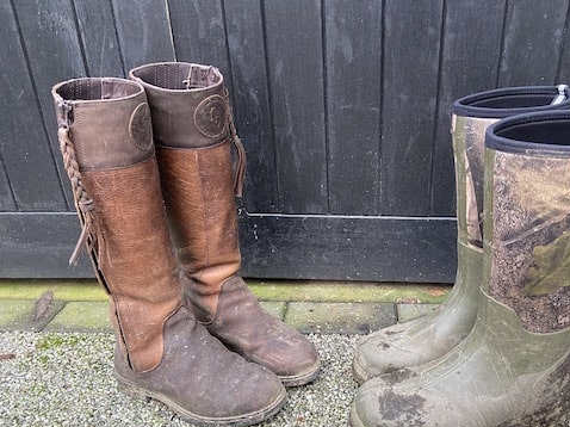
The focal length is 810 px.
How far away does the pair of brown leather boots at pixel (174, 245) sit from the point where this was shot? 1002 mm.
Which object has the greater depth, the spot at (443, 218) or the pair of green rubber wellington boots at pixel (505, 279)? The spot at (443, 218).
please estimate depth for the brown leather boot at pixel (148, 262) 913 mm.
